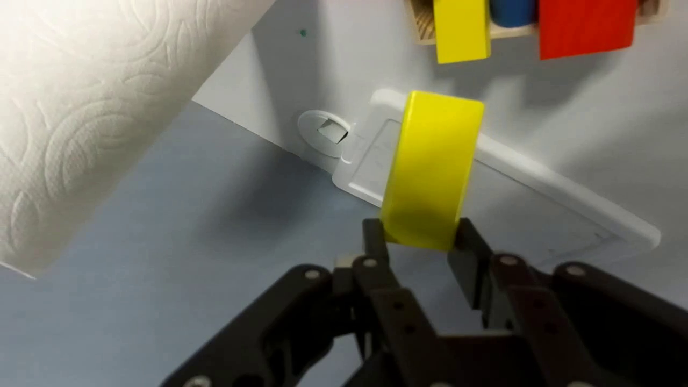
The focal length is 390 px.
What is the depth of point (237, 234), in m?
0.488
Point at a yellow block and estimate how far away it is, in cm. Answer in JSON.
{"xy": [441, 125], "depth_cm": 15.4}
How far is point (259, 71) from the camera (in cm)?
43.9
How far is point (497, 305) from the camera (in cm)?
11.2
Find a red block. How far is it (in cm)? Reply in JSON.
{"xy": [586, 26], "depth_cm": 18.8}
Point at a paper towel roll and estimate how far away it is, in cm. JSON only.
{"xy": [108, 61], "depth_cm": 17.1}
